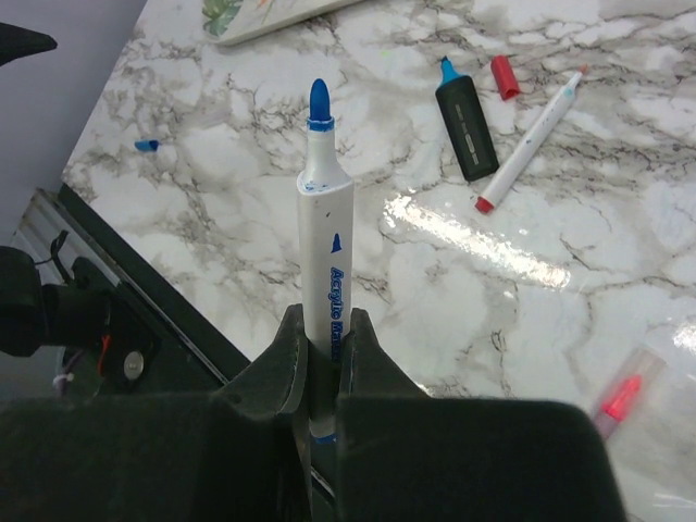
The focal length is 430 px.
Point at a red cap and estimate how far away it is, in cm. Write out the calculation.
Position in the image: (504, 75)
Endpoints: (497, 56), (511, 97)
Size in the image = √((511 − 497)² + (97 − 56)²) = 43 px
Real size ≈ 3.1 cm
Distance = focal length × real size / size in the image = 430 × 3.1 / 43 = 31.0 cm
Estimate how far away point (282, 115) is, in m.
0.40
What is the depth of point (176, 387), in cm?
39.9
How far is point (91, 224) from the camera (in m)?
0.54
